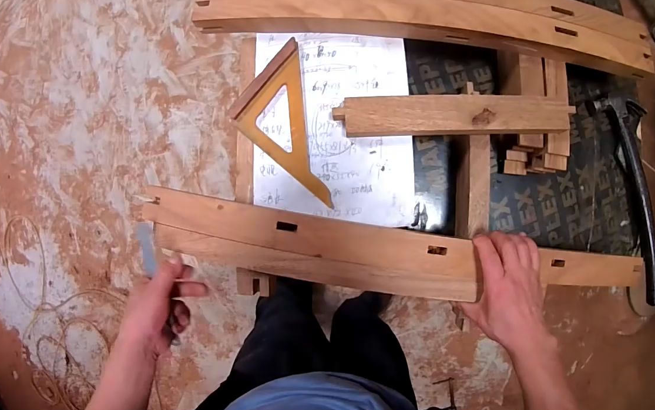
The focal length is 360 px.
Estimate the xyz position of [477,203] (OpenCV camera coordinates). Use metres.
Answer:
(0.205, 0.002, 0.463)

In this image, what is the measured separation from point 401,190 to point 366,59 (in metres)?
0.183

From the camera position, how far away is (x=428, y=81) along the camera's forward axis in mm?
546

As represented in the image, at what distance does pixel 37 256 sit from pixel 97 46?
3.568 ft

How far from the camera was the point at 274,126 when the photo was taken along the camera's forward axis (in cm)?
46.7

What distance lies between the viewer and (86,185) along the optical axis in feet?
4.401

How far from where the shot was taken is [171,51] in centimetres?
131.3

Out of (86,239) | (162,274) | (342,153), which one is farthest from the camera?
(86,239)

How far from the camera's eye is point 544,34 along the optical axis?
0.399 metres

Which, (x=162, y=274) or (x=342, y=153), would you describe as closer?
(x=162, y=274)

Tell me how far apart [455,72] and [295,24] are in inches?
10.91

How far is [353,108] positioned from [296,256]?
0.191 meters

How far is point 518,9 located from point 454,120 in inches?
7.89

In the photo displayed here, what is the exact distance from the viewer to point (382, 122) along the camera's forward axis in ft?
1.402

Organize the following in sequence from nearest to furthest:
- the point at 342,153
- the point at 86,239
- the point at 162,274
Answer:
the point at 162,274 → the point at 342,153 → the point at 86,239

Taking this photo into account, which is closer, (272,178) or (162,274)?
(162,274)

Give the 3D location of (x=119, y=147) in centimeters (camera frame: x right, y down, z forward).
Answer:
(-87.9, -22.7, 133.3)

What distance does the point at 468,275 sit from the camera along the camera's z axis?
0.413 meters

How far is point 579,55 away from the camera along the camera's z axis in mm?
412

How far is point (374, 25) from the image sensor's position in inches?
16.76

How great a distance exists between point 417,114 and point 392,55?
102 mm

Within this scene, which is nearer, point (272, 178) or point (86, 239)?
point (272, 178)

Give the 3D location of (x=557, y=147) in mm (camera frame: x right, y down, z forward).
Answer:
(335, -73, 443)
